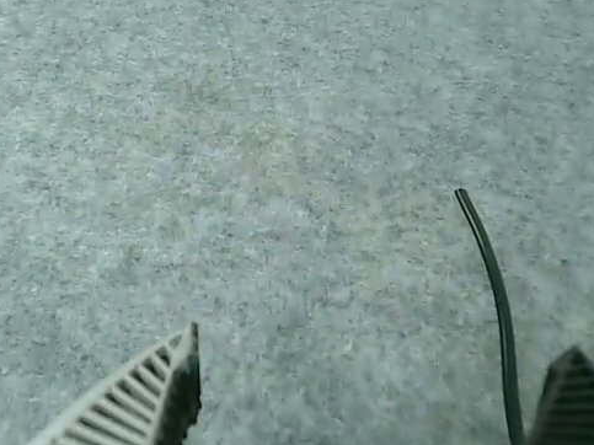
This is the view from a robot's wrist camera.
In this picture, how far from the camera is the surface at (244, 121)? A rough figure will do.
The surface at (244, 121) appears at a camera distance of 26 cm.
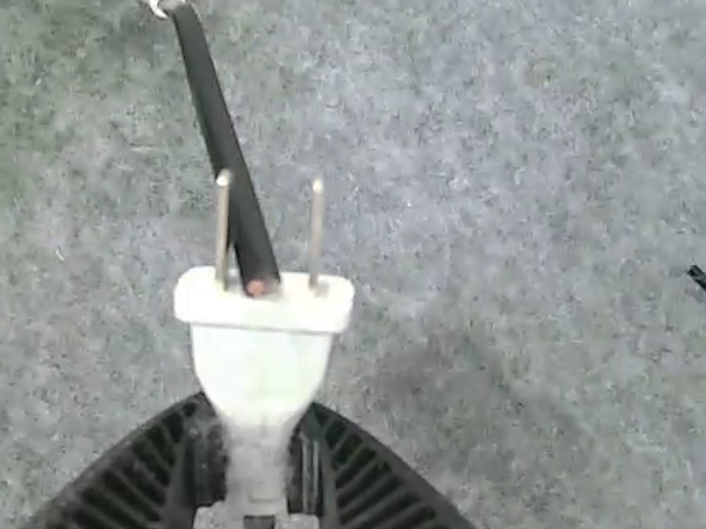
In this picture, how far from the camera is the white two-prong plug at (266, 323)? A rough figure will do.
The white two-prong plug at (266, 323) appears at a camera distance of 11 cm.
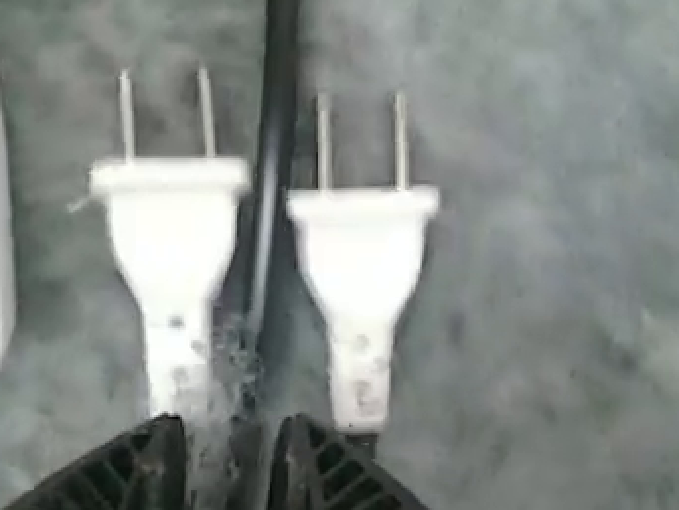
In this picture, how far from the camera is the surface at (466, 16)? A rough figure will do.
The surface at (466, 16) appears at a camera distance of 15 cm.
